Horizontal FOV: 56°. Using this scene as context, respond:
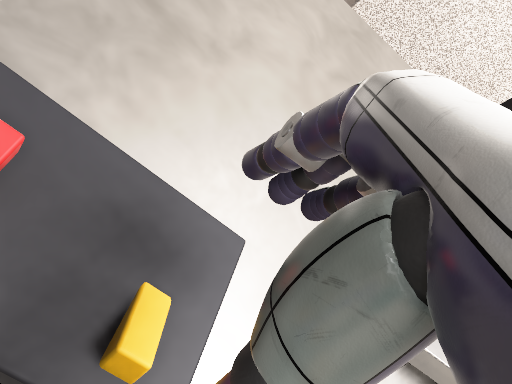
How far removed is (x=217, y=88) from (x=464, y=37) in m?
1.018

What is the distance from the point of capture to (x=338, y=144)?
0.478 ft

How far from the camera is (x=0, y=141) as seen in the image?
0.634ft

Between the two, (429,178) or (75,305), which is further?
(75,305)

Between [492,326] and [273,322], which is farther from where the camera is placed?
[273,322]

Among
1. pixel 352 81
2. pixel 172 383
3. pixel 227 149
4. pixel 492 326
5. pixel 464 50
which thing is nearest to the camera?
pixel 492 326

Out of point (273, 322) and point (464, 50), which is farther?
point (464, 50)

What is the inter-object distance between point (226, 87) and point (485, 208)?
1.300 feet

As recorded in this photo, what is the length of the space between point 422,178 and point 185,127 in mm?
326

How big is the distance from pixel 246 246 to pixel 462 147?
0.306m

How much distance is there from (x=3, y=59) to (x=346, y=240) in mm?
316

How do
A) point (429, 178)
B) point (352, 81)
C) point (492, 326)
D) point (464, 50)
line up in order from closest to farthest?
1. point (492, 326)
2. point (429, 178)
3. point (352, 81)
4. point (464, 50)

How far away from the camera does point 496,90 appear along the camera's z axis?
130.1 cm

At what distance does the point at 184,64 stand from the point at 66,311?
27.6 centimetres

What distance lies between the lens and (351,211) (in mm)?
88

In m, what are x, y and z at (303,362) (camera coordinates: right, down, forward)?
(0.009, 0.032, 0.089)

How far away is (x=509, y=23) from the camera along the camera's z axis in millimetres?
1171

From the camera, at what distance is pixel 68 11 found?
371mm

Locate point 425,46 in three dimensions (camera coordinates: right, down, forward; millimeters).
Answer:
(450, -387, 1272)

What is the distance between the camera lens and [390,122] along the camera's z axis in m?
0.102

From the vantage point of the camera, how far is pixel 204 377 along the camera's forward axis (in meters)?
0.311

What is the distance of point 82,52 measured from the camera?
0.363 metres

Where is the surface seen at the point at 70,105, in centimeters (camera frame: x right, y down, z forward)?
(-13.0, -6.1, 33.7)
